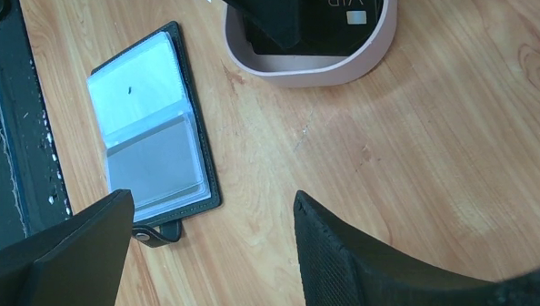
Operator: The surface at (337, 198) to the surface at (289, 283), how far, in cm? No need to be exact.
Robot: about 6 centimeters
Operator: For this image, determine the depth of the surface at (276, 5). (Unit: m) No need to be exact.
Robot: about 0.21 meters
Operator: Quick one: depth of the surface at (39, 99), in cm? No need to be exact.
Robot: about 39 centimeters
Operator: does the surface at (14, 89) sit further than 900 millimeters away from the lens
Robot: no
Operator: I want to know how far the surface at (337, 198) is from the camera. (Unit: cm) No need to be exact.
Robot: about 25 centimeters
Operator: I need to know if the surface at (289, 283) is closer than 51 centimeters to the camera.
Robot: yes
